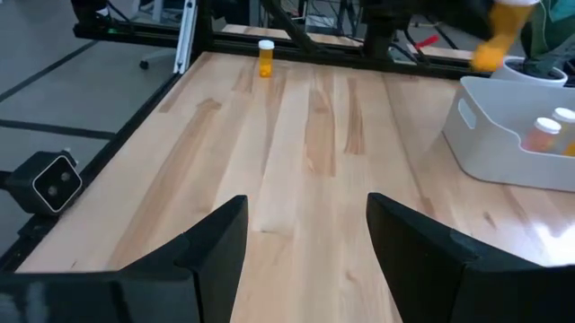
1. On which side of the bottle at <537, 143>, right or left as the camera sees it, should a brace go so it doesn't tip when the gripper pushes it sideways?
right
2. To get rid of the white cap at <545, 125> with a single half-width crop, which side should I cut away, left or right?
right
